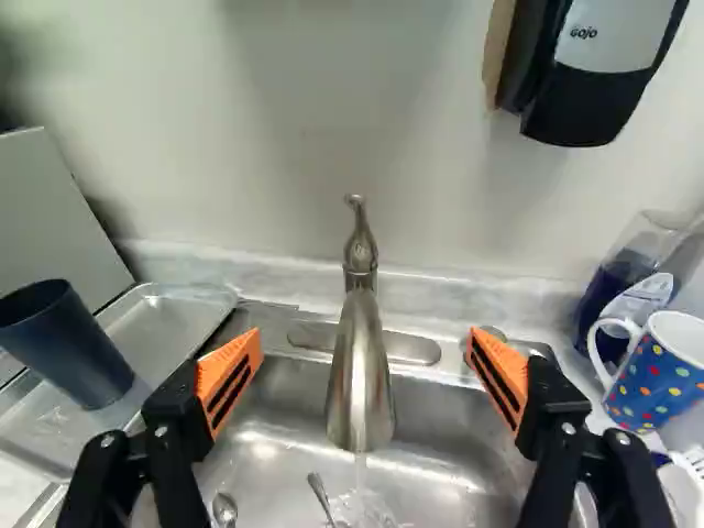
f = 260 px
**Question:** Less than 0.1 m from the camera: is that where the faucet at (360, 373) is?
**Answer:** No

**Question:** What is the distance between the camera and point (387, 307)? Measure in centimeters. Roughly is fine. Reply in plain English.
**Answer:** Seen from the camera, point (387, 307) lies at a depth of 49 cm.

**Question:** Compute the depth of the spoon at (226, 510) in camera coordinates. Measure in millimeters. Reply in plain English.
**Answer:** The spoon at (226, 510) is at a depth of 418 mm.

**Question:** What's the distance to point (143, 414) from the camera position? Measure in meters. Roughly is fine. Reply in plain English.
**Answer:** Along the camera's viewing axis, point (143, 414) is 0.10 m out.

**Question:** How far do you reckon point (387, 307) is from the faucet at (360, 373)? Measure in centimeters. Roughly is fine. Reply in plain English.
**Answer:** Going straight from point (387, 307) to the faucet at (360, 373) covers 31 cm.

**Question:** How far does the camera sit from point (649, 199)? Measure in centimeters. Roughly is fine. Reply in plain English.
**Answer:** The estimated depth of point (649, 199) from the camera is 33 cm.

